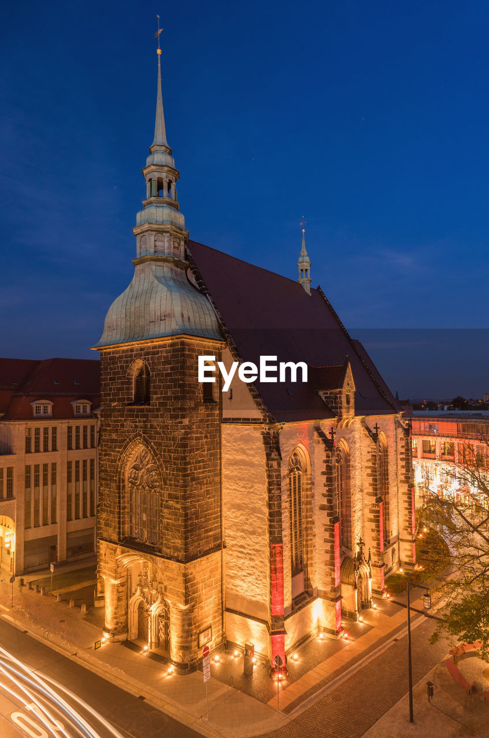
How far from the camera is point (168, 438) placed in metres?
21.2

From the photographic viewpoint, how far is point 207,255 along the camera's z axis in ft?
83.9

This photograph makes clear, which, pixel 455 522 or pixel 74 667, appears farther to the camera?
pixel 455 522

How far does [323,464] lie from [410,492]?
514 inches

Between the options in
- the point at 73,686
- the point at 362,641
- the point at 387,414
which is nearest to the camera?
the point at 73,686

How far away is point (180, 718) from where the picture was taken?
1730 cm

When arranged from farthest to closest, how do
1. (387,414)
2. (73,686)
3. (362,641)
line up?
1. (387,414)
2. (362,641)
3. (73,686)

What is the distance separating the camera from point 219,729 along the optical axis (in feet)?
54.8

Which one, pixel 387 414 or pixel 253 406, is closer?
pixel 253 406

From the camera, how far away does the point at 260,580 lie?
21.1 meters

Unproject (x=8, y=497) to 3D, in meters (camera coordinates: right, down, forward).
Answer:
(-17.50, 9.51, 32.81)

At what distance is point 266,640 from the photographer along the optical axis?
2072 cm

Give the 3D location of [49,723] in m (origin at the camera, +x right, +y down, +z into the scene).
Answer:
(-7.51, 13.65, 17.03)

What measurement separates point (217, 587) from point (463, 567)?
11275 millimetres

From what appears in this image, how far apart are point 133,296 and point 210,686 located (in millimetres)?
18488

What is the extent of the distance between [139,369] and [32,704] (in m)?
15.0

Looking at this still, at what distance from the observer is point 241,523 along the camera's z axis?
71.8ft

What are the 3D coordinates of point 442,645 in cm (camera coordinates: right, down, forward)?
(995, 1393, 2231)

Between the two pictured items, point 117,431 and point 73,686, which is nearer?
point 73,686

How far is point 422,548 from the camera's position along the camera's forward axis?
32.8 meters

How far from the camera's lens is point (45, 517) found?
3488cm

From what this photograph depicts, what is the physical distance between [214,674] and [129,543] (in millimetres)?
7176

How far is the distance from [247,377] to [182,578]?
989cm
